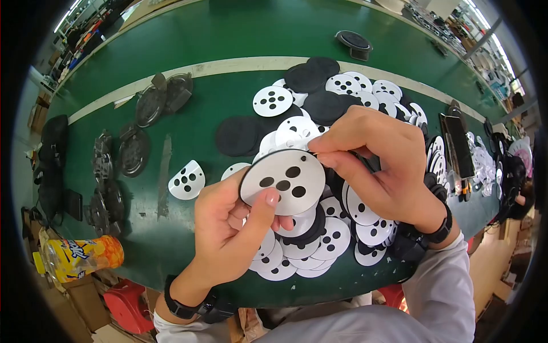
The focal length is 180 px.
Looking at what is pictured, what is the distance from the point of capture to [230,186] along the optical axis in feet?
0.372

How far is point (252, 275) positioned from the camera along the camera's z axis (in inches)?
8.51

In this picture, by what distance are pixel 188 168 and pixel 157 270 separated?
0.191 m

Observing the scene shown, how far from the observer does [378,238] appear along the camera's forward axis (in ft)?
0.639

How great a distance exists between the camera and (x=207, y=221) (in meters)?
0.107

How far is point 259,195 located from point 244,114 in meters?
0.176

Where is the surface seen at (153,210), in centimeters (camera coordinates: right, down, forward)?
(-20.4, 6.7, 22.6)

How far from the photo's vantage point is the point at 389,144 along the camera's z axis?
8.1 centimetres

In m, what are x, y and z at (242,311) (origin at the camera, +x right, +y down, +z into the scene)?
(-0.121, 0.469, 0.428)

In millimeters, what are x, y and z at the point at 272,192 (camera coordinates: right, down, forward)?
(-5, 17, 126)

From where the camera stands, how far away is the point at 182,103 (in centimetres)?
24.6

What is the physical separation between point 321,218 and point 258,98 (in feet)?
0.659

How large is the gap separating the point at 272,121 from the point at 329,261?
22.0cm

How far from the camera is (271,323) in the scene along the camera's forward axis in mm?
274

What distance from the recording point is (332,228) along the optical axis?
20.7cm

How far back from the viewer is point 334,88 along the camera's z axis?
0.269m

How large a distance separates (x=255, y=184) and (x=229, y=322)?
58.9cm
